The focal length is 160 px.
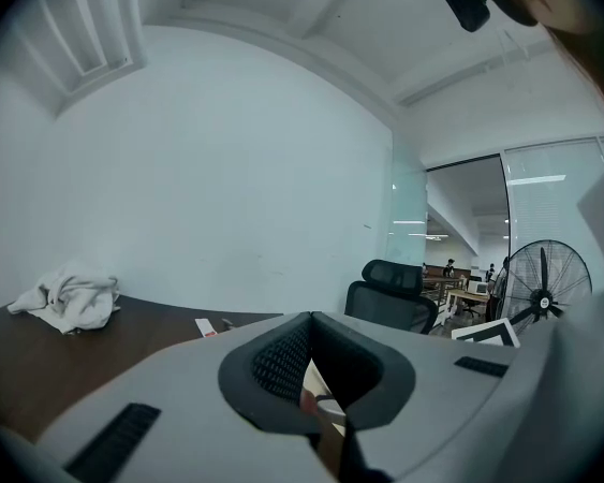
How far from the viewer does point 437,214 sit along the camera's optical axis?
2493mm

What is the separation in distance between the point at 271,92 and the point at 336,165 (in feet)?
2.330

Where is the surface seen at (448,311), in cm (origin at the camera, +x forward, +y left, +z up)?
(307.3, -371.6, -184.4)

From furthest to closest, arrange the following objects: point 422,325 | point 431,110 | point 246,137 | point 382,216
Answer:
point 431,110 > point 382,216 > point 246,137 > point 422,325

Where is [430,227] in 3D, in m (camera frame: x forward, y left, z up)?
(3.999, -3.798, 0.408)

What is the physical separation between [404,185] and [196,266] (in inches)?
72.44

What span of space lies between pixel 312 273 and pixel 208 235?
66.2cm

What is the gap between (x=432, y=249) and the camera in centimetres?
412.7

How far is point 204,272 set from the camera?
774mm

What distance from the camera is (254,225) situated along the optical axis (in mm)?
883

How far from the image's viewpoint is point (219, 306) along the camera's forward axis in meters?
0.808

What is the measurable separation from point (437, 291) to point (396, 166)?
3408 millimetres

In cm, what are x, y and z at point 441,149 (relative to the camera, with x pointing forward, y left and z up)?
(158.8, -189.2, 124.9)

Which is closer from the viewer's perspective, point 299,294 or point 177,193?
point 177,193

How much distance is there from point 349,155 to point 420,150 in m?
1.601

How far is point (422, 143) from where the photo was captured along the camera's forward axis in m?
1.809

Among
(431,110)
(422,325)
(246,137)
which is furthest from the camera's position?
(431,110)

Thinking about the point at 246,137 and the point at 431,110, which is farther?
the point at 431,110

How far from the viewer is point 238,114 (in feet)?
2.641

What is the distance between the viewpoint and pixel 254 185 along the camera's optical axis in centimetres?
87.4

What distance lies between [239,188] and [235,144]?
268mm

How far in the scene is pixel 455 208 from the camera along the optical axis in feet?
9.420
